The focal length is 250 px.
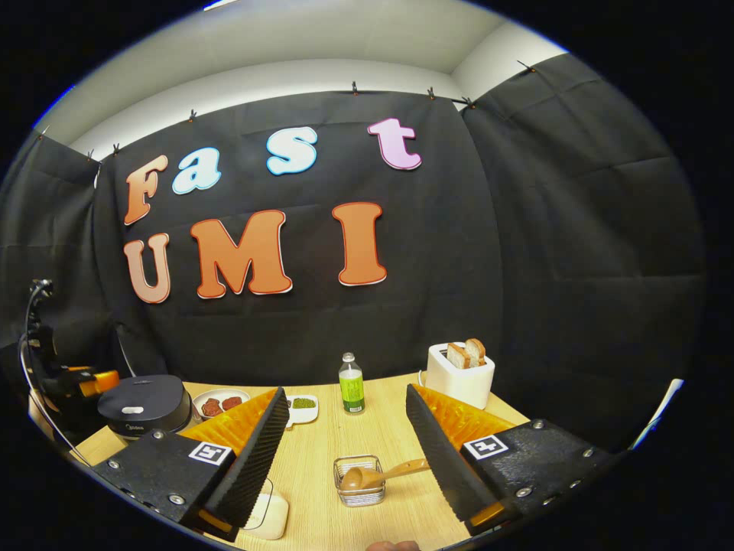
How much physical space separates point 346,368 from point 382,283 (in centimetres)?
35.8

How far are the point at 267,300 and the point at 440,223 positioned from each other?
683 millimetres

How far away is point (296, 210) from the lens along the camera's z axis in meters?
0.766

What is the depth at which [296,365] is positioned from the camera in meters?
0.800

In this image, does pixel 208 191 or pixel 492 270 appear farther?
pixel 492 270

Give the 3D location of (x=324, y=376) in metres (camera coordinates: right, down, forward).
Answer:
(-0.148, 0.418, 0.816)

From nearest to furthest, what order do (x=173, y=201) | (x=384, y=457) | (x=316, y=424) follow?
(x=384, y=457) → (x=316, y=424) → (x=173, y=201)

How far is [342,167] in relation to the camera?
78.1cm

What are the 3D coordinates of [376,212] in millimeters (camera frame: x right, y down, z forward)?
(35, -242, 805)

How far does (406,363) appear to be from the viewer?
0.855 metres

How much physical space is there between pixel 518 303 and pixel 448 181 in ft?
1.922

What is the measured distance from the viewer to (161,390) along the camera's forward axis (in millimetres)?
339

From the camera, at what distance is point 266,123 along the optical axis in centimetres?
73.5

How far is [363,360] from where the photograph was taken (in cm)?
83.1

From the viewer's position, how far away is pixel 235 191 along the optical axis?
732mm

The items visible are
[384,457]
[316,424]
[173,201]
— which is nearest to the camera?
[384,457]

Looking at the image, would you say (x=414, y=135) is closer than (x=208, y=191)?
No

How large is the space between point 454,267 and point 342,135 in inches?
27.21

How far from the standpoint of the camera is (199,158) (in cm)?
70.3

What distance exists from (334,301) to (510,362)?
761 mm

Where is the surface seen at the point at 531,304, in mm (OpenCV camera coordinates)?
(614, 114, 752)

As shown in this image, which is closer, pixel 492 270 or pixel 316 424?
pixel 316 424

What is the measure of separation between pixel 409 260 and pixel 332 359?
1.559 feet
